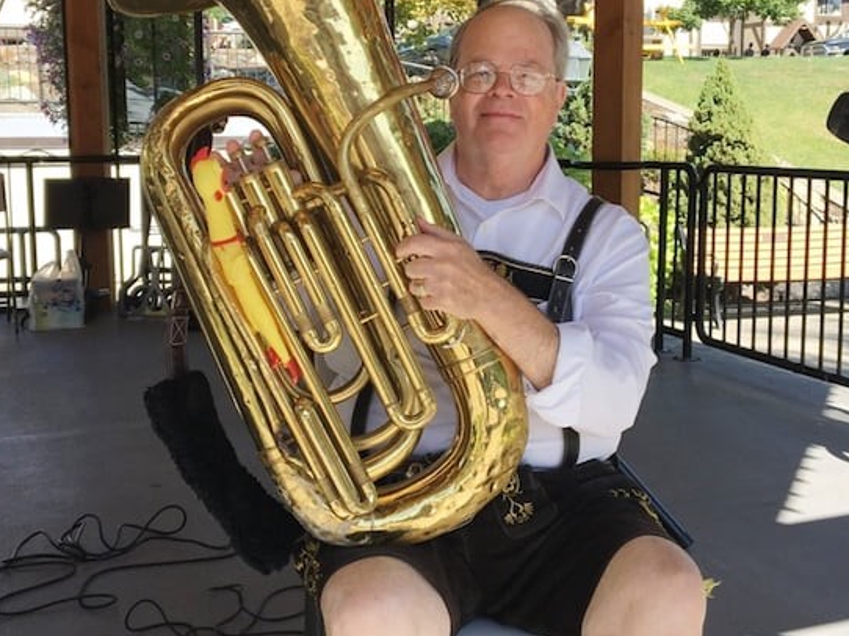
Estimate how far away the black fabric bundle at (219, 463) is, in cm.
177.0
